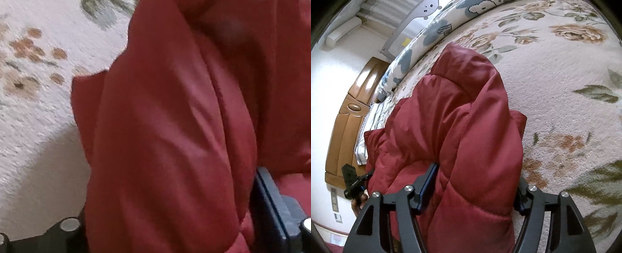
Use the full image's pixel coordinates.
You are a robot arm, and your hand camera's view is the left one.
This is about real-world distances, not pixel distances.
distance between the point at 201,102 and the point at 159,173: 1 in
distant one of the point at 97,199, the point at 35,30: the point at 35,30
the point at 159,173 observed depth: 3 in
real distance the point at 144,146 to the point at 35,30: 7 in
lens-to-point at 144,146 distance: 3 in
